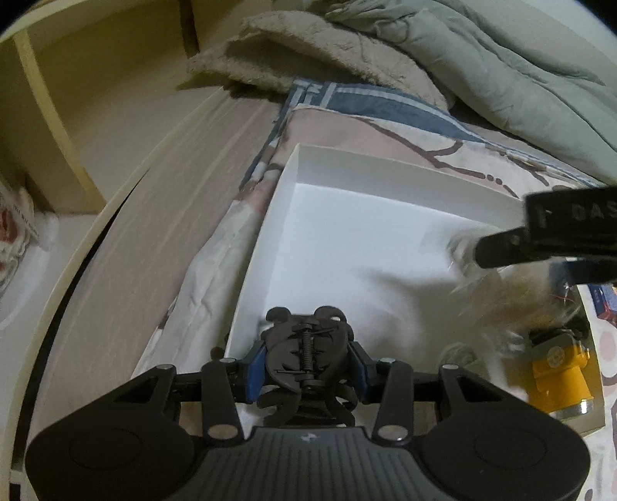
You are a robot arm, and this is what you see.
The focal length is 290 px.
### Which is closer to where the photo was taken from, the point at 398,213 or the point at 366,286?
point at 366,286

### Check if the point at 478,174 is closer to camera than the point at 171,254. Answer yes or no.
no

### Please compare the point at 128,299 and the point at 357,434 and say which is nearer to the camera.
point at 357,434

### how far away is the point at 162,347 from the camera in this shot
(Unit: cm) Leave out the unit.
18.9

